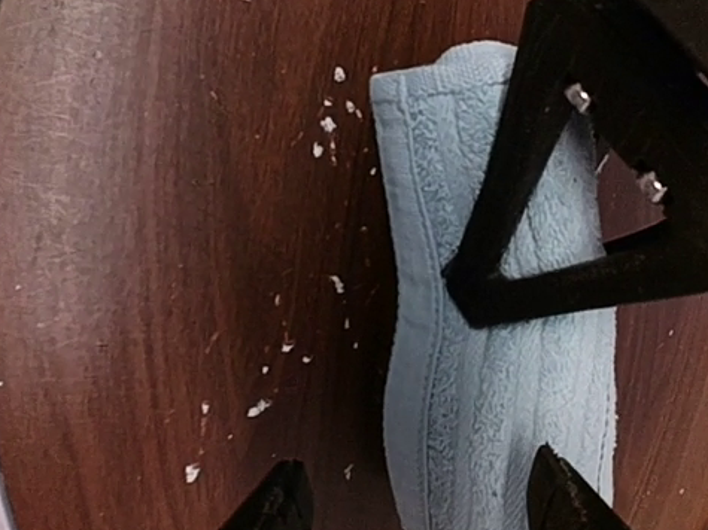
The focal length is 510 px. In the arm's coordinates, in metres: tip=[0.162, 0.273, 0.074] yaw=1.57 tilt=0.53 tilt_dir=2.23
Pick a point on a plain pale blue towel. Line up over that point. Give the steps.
Plain pale blue towel: at (474, 398)
Going straight down, the gripper lands at: (333, 373)
Gap right in the image ≈ 0.023 m
Gap up in the image ≈ 0.006 m (measured in the arm's xy plane; from this camera angle, the point appears below the landing spot)
Image right, in the arm's axes = (cos(yaw), sin(yaw)) = (cos(1.57), sin(1.57)) = (0.001, 1.000)
Image up, in the arm's axes = (-sin(yaw), cos(yaw)) = (-1.000, 0.001)
Move = gap right × image right + gap up × image up = 0.023 × (0.001, 1.000) + 0.006 × (-1.000, 0.001) = (-0.006, 0.023) m
Goal = tip + move = (0.162, 0.273) + (-0.006, 0.023) = (0.156, 0.296) m
Length of the move = √((-0.006)² + 0.023²) = 0.024 m
Lined up before moving (within 0.02 m)? 0.024 ≥ 0.02, so no
